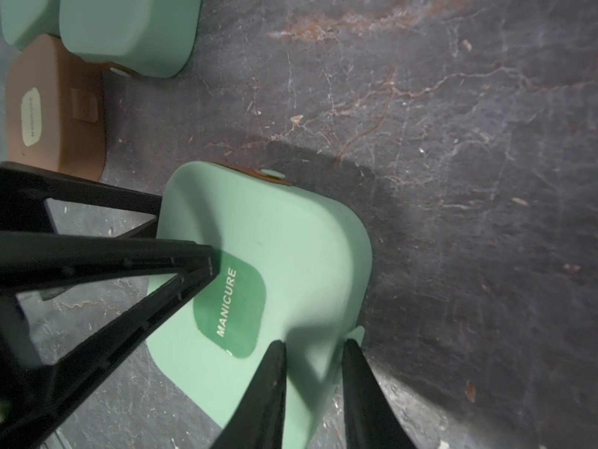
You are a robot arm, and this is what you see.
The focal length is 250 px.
Question: Report the horizontal and vertical correction that brings the gripper in line with the brown case at (56,109). Report lengths in centimeters. Answer in JSON. Count left and down as positive.
Answer: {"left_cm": 19.2, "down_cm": -7.2}

